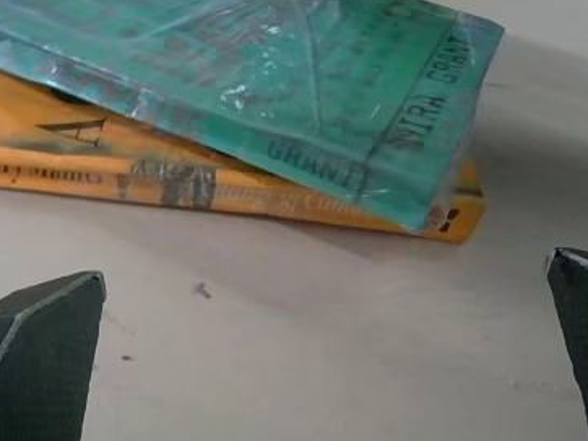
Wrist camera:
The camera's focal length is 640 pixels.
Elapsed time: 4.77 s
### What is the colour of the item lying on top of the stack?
Green, with a teal tint

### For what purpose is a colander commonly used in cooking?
A colander is commonly used to drain liquid from foods such as cooked pasta or rinsed vegetables.

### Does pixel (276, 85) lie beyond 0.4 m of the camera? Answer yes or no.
No.

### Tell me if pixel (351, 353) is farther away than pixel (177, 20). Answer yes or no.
No.

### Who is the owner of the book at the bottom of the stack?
The photo does not show who owns that book, so I cannot tell.

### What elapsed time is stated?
The stated elapsed time is 4.77 s.

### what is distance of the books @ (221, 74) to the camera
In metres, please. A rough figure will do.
About 0.25 m.

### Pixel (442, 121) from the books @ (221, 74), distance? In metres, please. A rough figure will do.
About 0.09 m.

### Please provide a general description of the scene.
Two books are stacked at an angle on a pale, slightly marked surface, and the upper one has a shiny, transparent plastic covering. The dark fingers of a gripper are visible at the lower left and right edges of the photo.

